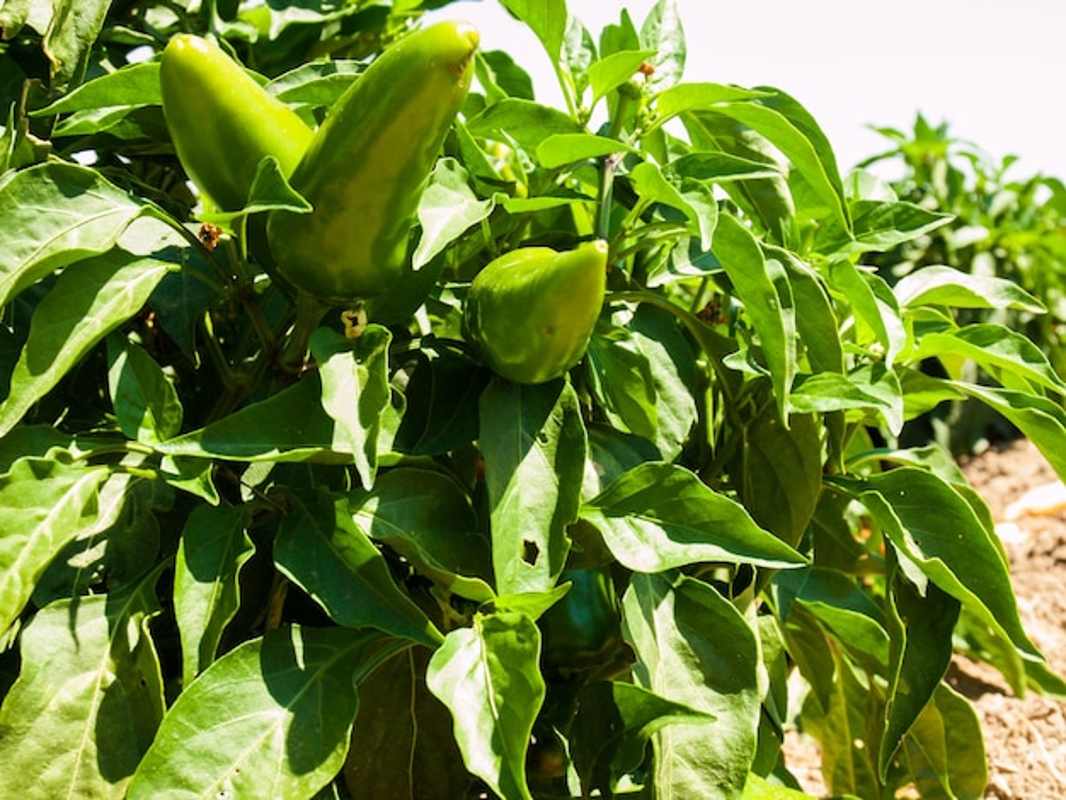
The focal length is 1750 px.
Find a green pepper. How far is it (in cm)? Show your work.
Location: (373, 169)
Edges: (309, 291), (448, 22)
Span in pixels = √((448 − 309)² + (291 − 22)²) = 303 px
Real span ≈ 10.5 cm
Distance = focal length × real span ÷ span in pixels = 1750 × 10.5 ÷ 303 = 60.6 cm
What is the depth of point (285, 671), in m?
0.614
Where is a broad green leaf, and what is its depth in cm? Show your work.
Location: (915, 656)
Edges: (882, 778), (928, 584)
Span in pixels = √((928 − 882)² + (778 − 584)²) = 199 px
Real span ≈ 8.0 cm
Distance = focal length × real span ÷ span in pixels = 1750 × 8.0 ÷ 199 = 70.4 cm
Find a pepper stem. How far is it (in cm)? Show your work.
Location: (300, 332)
Edges: (286, 373), (314, 297)
Span in pixels = √((314 − 286)² + (373 − 297)²) = 81 px
Real span ≈ 3.0 cm
Distance = focal length × real span ÷ span in pixels = 1750 × 3.0 ÷ 81 = 64.8 cm
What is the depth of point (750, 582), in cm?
70.4
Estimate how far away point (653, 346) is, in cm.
70.2
